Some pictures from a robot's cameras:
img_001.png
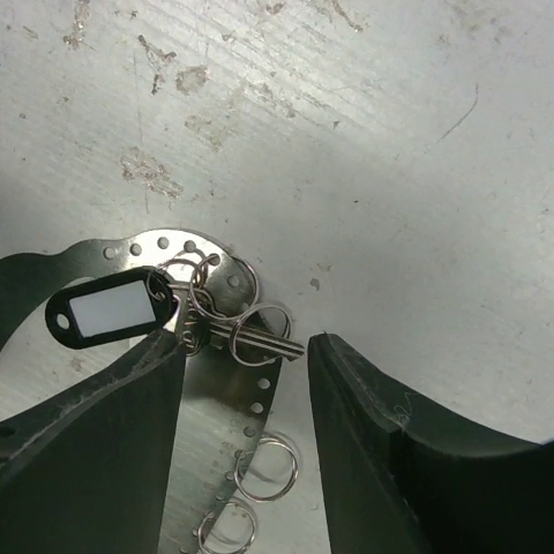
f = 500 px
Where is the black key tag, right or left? left
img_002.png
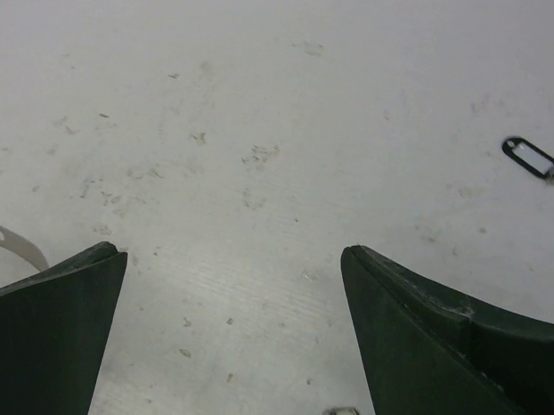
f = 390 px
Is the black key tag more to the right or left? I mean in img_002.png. right
